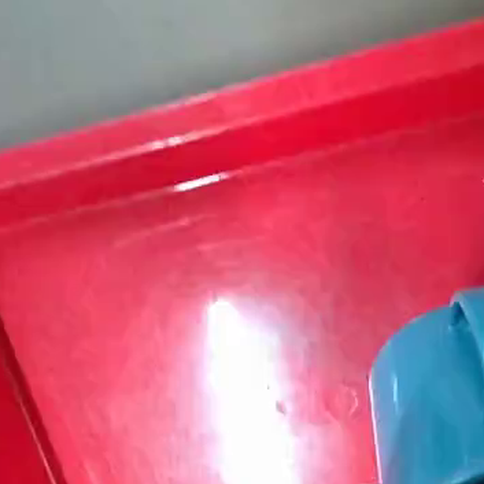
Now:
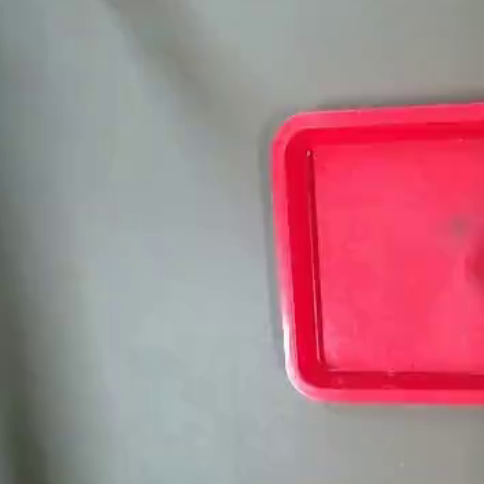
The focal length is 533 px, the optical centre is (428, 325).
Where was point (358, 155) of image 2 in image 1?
[47, 240]
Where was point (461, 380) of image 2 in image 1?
out of view
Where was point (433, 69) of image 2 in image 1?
[133, 34]
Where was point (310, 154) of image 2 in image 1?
out of view
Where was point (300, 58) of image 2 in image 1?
out of view
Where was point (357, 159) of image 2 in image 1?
[46, 248]
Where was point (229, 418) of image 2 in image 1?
out of view
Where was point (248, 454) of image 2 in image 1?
out of view
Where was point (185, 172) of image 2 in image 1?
out of view
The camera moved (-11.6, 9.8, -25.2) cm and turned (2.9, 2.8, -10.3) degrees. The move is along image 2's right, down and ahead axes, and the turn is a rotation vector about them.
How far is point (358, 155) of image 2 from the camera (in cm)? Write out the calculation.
In image 1: (47, 240)
Lens distortion: too large to triangulate
Depth ≈ 49.2 cm
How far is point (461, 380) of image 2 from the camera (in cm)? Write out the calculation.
In image 1: out of view, so can't triangulate
Depth ≈ 50.7 cm
